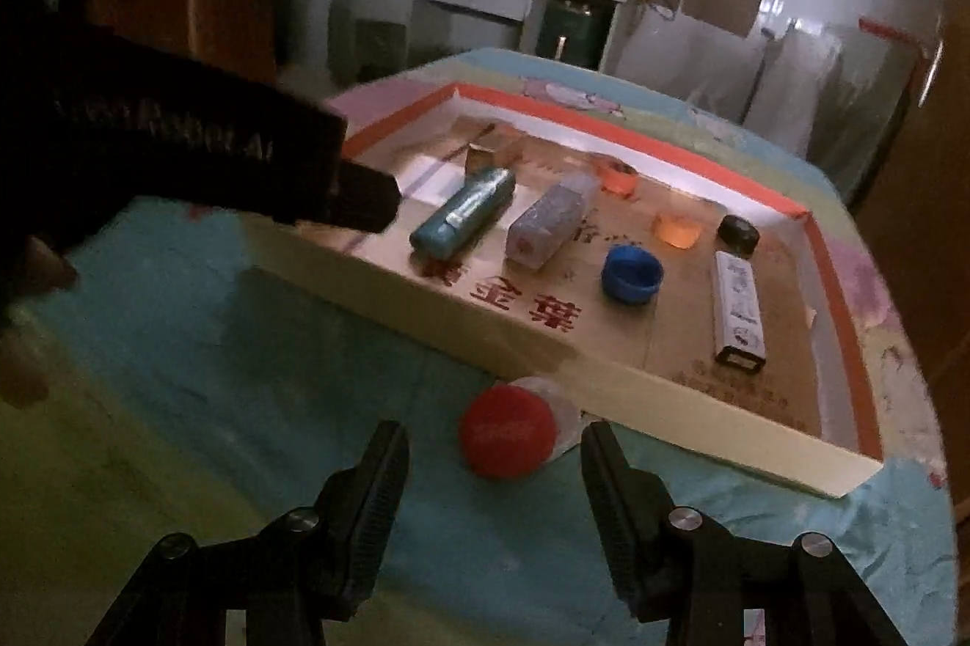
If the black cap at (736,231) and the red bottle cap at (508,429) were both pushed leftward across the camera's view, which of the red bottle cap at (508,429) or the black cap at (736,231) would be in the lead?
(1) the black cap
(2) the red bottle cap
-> 2
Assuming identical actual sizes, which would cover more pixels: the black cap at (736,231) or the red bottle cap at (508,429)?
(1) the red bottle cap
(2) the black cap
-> 1
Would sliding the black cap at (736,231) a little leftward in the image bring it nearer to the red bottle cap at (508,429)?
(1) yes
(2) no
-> 1
